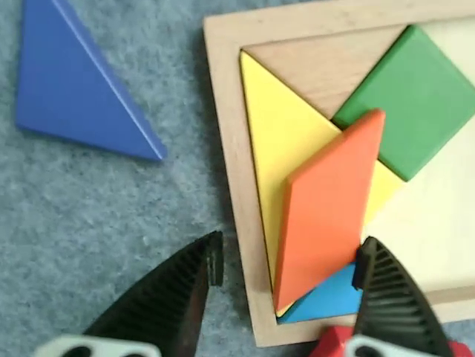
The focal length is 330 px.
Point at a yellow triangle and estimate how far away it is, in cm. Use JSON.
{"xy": [278, 126], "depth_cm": 10.5}
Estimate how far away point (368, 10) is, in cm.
9.7
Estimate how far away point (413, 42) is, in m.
0.10
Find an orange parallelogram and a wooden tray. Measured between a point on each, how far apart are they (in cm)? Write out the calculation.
Orange parallelogram: at (326, 209), depth ≈ 10.8 cm
Wooden tray: at (223, 111), depth ≈ 10.4 cm
Gap across the image ≈ 4.5 cm
Depth gap = 10.8 - 10.4 = 0.4 cm
Straight-line distance = sqrt(gap across the image^2 + depth gap^2) = sqrt(4.5^2 + 0.4^2) = 4.5 cm
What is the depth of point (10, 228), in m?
0.12
